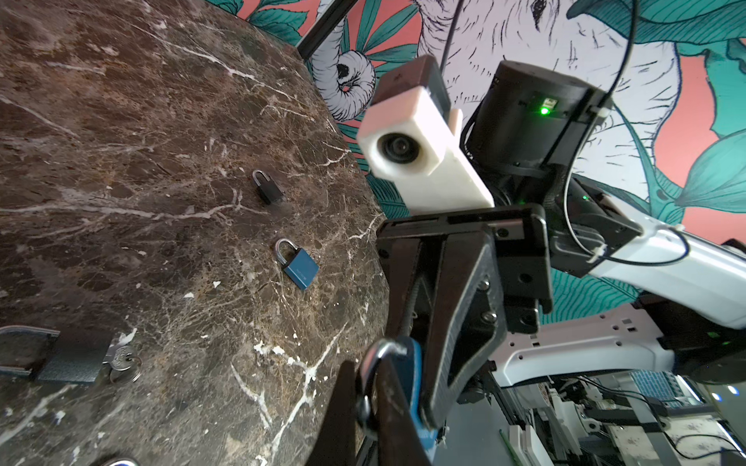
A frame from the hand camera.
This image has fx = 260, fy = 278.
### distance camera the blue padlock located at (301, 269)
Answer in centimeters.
It's 36.4 centimeters away.

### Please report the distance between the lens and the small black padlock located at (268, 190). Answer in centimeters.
Approximately 38.5 centimeters.

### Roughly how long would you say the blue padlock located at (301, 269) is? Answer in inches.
It measures roughly 2.8 inches.

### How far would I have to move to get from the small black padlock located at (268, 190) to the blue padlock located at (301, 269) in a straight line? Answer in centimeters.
Approximately 12.0 centimeters.

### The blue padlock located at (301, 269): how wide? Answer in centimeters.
That'd be about 4.2 centimeters.

